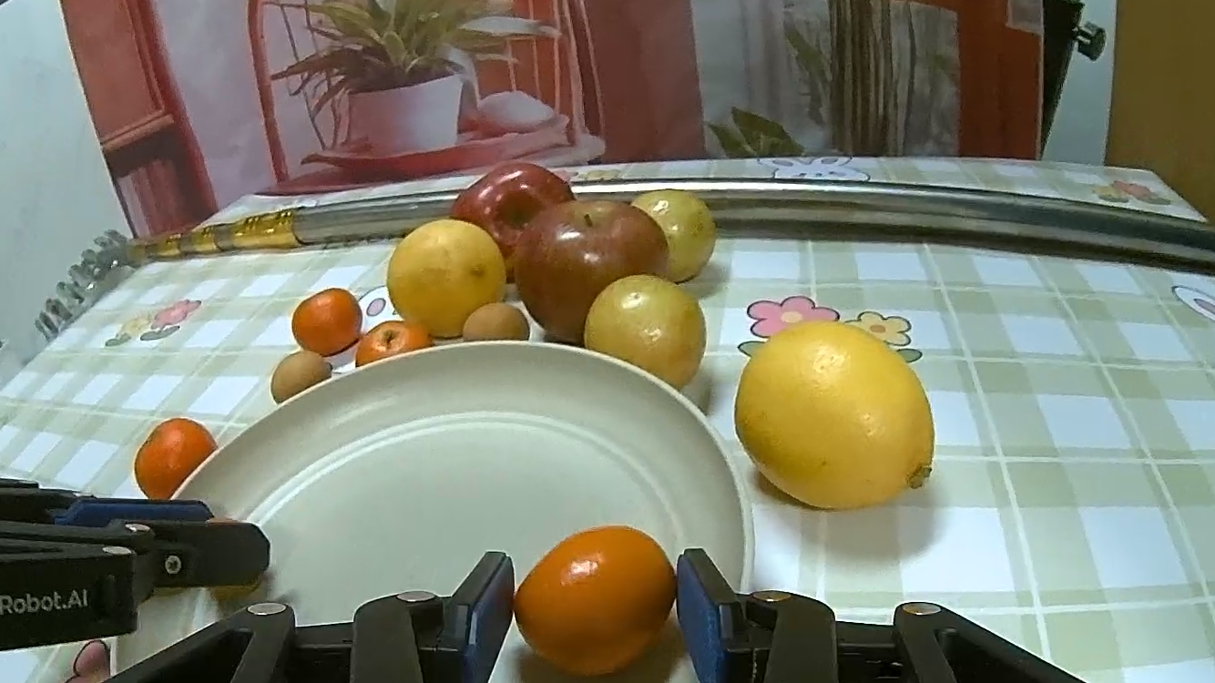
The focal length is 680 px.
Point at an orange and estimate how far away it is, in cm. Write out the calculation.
Pixel: (592, 606)
Edges: (542, 656), (655, 543)
Size in the image = sqrt((655 - 542)^2 + (656 - 543)^2) = 160 px
True size ≈ 3.2 cm
Distance from the camera = focal length * true size / size in the image = 680 * 3.2 / 160 = 13.6 cm
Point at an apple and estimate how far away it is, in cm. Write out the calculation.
Pixel: (577, 248)
Edges: (524, 305), (642, 212)
Size in the image = sqrt((642 - 524)^2 + (305 - 212)^2) = 150 px
True size ≈ 6.5 cm
Distance from the camera = focal length * true size / size in the image = 680 * 6.5 / 150 = 29.5 cm
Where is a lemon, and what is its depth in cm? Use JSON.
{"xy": [831, 412], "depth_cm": 18.2}
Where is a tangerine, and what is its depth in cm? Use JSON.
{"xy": [330, 318], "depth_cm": 32.3}
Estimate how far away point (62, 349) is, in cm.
43.2
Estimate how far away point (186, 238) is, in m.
0.527
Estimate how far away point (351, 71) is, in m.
0.701
